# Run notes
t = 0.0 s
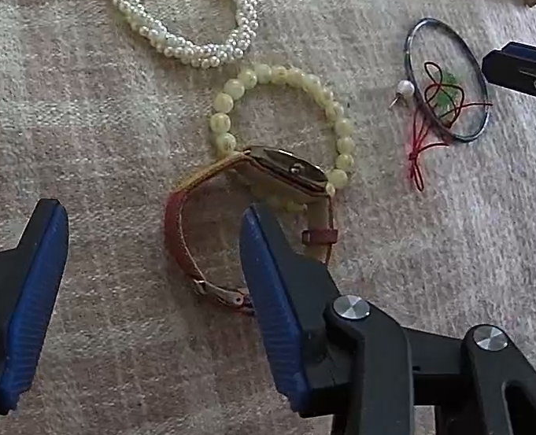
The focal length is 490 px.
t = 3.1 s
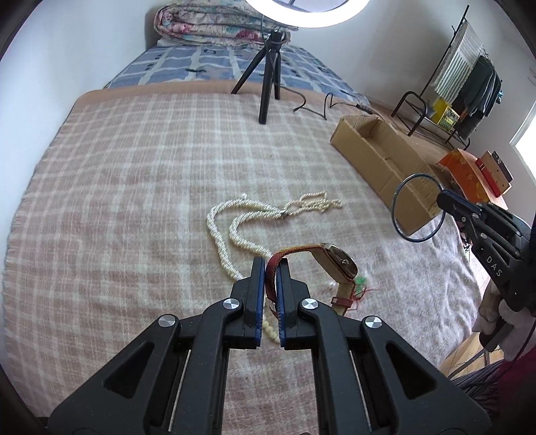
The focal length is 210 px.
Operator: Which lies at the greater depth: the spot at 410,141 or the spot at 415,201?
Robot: spot at 410,141
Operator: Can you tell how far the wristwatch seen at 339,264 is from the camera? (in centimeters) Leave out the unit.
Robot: 11.6
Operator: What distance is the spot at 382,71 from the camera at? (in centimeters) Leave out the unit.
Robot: 143.9
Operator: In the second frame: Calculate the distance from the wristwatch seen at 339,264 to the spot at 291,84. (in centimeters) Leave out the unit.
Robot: 67.3
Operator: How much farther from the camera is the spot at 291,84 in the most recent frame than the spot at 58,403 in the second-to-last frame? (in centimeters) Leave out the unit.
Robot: 46.3
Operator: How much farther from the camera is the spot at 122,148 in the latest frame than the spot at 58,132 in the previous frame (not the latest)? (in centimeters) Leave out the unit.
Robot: 12.0
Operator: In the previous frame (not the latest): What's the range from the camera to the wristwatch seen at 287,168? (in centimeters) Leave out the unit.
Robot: 16.8
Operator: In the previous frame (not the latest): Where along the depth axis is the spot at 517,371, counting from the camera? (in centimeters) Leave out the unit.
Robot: 7.3
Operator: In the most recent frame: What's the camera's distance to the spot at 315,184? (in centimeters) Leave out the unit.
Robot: 32.4
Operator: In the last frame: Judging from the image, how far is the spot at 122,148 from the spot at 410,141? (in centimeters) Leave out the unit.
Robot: 198.1
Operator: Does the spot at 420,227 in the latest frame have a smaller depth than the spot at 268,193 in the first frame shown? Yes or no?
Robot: no
